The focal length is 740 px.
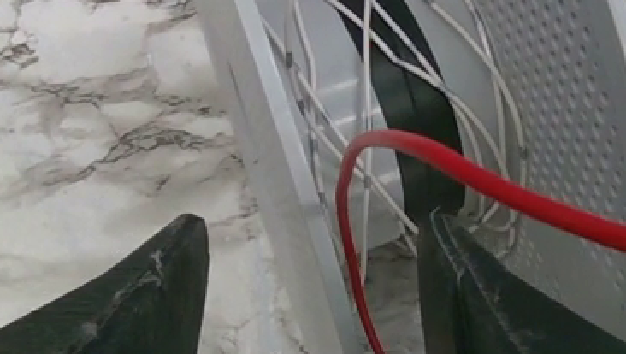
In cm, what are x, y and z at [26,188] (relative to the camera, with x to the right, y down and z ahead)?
(-11.8, 0.5, 31.3)

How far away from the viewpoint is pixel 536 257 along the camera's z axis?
0.646ft

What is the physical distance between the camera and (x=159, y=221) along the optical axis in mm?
312

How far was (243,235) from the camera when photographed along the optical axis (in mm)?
312

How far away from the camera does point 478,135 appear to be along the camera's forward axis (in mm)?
185

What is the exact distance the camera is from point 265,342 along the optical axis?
11.90 inches

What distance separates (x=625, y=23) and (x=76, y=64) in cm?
25.7

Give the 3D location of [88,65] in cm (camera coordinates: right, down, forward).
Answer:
(-9.8, -4.9, 32.7)

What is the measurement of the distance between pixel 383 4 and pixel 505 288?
104 millimetres

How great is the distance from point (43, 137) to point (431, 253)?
23.5 cm

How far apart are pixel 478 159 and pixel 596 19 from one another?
0.204 feet

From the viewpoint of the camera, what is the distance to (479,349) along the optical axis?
8.6 centimetres

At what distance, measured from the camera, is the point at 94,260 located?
30.8 cm

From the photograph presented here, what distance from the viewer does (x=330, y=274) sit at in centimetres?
13.0

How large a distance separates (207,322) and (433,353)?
19.0cm

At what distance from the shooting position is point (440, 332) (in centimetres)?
11.6

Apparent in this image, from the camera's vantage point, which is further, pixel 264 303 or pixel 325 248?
pixel 264 303

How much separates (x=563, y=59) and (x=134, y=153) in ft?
0.699

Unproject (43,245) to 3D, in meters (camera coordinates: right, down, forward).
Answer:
(-0.109, 0.027, 0.308)
